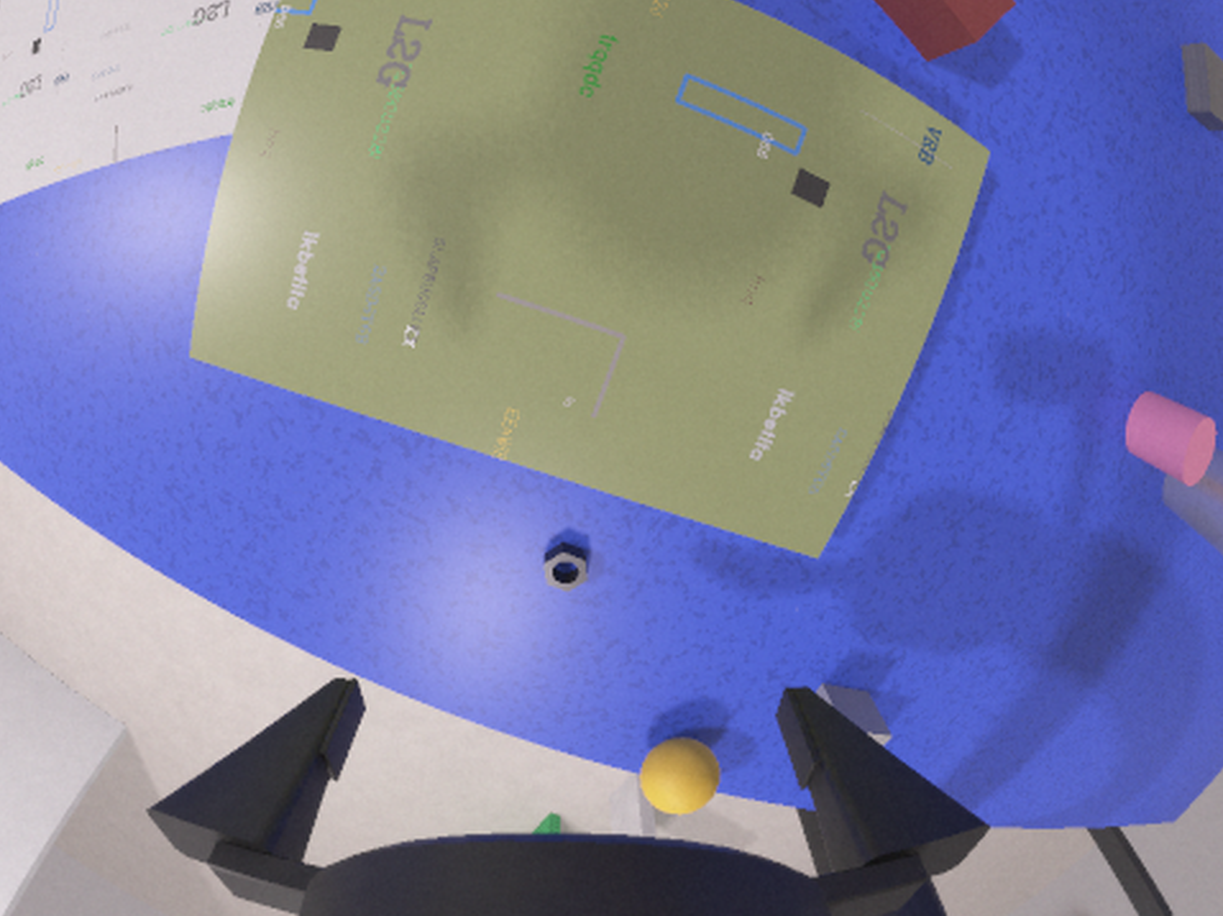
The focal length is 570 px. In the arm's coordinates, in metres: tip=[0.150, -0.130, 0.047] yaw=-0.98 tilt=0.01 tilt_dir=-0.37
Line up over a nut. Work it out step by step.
Nut: at (571, 574)
Going straight down, the gripper lands at: (571, 495)
Offset right in the image ≈ 0.001 m
Offset up in the image ≈ -0.033 m
Image right, in the arm's axes = (cos(yaw), sin(yaw)) = (cos(-0.98), sin(-0.98)) = (0.557, -0.830)
Image up, in the arm's axes = (-sin(yaw), cos(yaw)) = (0.830, 0.557)
Move = offset right × image right + offset up × image up = 0.001 × (0.557, -0.830) + (-0.033) × (0.830, 0.557) = (-0.027, -0.019) m
Goal = tip + move = (0.150, -0.130) + (-0.027, -0.019) = (0.123, -0.149) m
Length of the move = √((-0.027)² + (-0.019)²) = 0.033 m
Lined up to begin with (within 0.02 m)? 0.033 ≥ 0.02, so no
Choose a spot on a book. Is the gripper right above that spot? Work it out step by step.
Book: at (582, 221)
Going straight down, the gripper lands at: (571, 495)
Offset right in the image ≈ 0.001 m
Offset up in the image ≈ 0.099 m
Image right, in the arm's axes = (cos(yaw), sin(yaw)) = (cos(-0.98), sin(-0.98)) = (0.557, -0.830)
Image up, in the arm's axes = (-sin(yaw), cos(yaw)) = (0.830, 0.557)
Move = offset right × image right + offset up × image up = 0.001 × (0.557, -0.830) + 0.099 × (0.830, 0.557) = (0.083, 0.054) m
Goal = tip + move = (0.150, -0.130) + (0.083, 0.054) = (0.233, -0.076) m
Length of the move = √(0.083² + 0.054²) = 0.099 m
Lined up (within 0.02 m)? 0.099 ≥ 0.02, so no
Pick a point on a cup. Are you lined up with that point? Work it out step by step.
Cup: at (1206, 507)
Going straight down, the gripper lands at: (571, 495)
Offset right in the image ≈ 0.357 m
Offset up in the image ≈ 0.008 m (measured parallel to the ground, though from here the point appears below the landing spot)
Image right, in the arm's axes = (cos(yaw), sin(yaw)) = (cos(-0.98), sin(-0.98)) = (0.557, -0.830)
Image up, in the arm's axes = (-sin(yaw), cos(yaw)) = (0.830, 0.557)
Move = offset right × image right + offset up × image up = 0.357 × (0.557, -0.830) + 0.008 × (0.830, 0.557) = (0.205, -0.292) m
Goal = tip + move = (0.150, -0.130) + (0.205, -0.292) = (0.355, -0.422) m
Length of the move = √(0.205² + (-0.292)²) = 0.357 m
Lined up (within 0.02 m)? 0.357 ≥ 0.02, so no
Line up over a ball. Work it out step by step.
Ball: at (679, 776)
Going straight down, the gripper lands at: (571, 495)
Offset right in the image ≈ 0.052 m
Offset up in the image ≈ -0.129 m
Image right, in the arm's axes = (cos(yaw), sin(yaw)) = (cos(-0.98), sin(-0.98)) = (0.557, -0.830)
Image up, in the arm's axes = (-sin(yaw), cos(yaw)) = (0.830, 0.557)
Move = offset right × image right + offset up × image up = 0.052 × (0.557, -0.830) + (-0.129) × (0.830, 0.557) = (-0.078, -0.115) m
Goal = tip + move = (0.150, -0.130) + (-0.078, -0.115) = (0.072, -0.245) m
Length of the move = √((-0.078)² + (-0.115)²) = 0.139 m
Lined up to begin with (within 0.02 m)? 0.139 ≥ 0.02, so no
